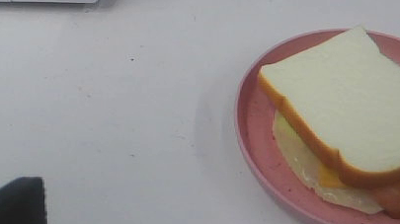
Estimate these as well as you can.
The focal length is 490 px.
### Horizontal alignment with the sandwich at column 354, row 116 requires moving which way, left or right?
For the sandwich at column 354, row 116, it's right.

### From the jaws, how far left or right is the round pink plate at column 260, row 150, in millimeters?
It comes to 27 millimeters to the right.

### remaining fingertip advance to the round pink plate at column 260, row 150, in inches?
I'd say 10.4 inches.

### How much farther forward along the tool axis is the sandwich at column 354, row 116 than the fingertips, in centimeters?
23.7 centimeters forward.

